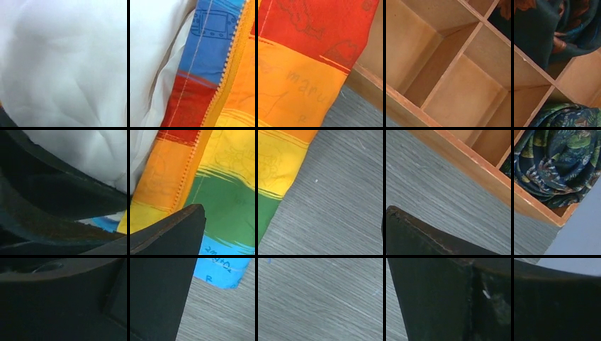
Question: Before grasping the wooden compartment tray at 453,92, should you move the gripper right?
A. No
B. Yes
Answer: B

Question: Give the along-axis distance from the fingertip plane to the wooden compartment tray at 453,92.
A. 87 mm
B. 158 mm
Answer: B

